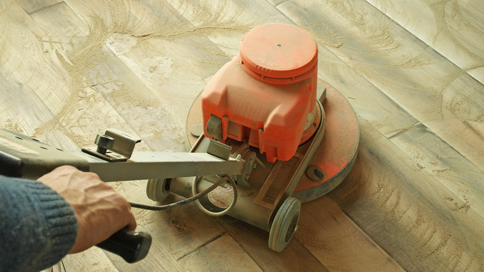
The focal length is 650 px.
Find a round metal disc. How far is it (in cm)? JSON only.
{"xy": [329, 147], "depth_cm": 165.3}
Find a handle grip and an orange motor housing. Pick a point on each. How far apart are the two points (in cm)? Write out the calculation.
Handle grip: pixel (128, 244), depth ≈ 92.4 cm
Orange motor housing: pixel (266, 91), depth ≈ 139.3 cm
Gap in the image plane ≈ 32.8 cm
Depth gap = 139.3 - 92.4 = 46.9 cm
Distance = √(gap in the image plane² + depth gap²) = √(32.8² + 46.9²) = 57.2 cm
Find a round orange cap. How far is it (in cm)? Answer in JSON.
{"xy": [278, 51], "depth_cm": 140.5}
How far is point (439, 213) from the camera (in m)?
1.62
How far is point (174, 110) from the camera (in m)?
1.81
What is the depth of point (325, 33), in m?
2.05
